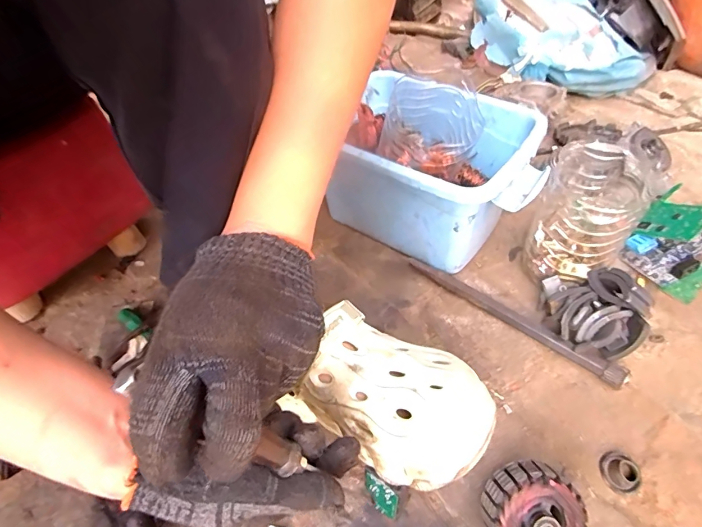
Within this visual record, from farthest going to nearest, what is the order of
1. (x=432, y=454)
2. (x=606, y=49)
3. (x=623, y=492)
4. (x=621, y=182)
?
(x=606, y=49) > (x=621, y=182) > (x=623, y=492) > (x=432, y=454)

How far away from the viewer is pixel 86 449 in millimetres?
231

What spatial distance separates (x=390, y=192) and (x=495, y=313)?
194 mm

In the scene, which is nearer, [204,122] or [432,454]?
[204,122]

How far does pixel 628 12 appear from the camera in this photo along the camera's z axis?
0.824 m

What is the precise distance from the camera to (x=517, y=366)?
47.3 centimetres

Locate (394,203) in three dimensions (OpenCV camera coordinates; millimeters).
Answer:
(54, -75, 516)

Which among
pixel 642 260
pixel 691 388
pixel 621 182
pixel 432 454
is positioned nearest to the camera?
pixel 432 454

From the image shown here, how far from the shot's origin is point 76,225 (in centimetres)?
50.2

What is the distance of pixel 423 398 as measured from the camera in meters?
0.297

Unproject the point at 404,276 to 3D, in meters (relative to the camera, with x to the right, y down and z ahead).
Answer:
(0.072, 0.017, 0.566)

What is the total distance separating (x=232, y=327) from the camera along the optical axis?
197 mm

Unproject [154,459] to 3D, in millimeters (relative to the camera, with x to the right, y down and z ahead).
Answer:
(-83, 83, 177)

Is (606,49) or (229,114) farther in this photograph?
(606,49)

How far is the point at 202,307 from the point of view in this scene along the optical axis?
0.201 m

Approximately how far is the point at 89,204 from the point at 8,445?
1.145 ft

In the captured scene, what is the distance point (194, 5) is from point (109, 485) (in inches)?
10.05

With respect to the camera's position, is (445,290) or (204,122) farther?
(445,290)

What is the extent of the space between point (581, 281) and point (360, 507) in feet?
1.147

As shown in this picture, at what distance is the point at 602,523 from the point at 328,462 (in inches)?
10.56

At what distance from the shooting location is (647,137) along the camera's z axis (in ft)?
2.150

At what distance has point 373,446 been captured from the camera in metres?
0.308

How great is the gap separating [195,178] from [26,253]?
13.83 inches
